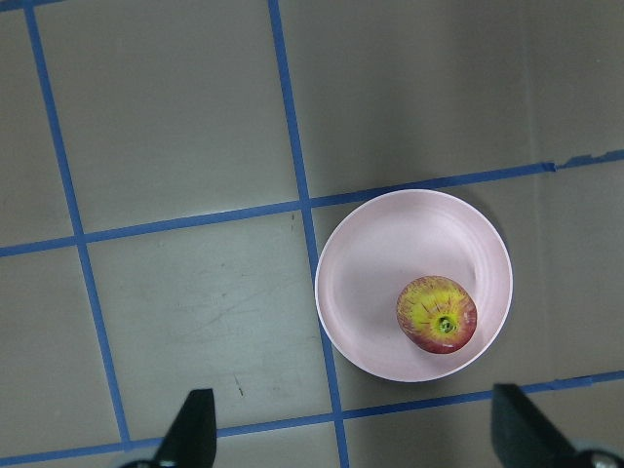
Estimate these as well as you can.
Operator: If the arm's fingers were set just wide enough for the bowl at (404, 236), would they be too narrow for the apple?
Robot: no
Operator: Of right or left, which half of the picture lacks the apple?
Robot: left
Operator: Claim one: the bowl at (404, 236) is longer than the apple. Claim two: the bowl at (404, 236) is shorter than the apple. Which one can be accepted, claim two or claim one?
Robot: claim one
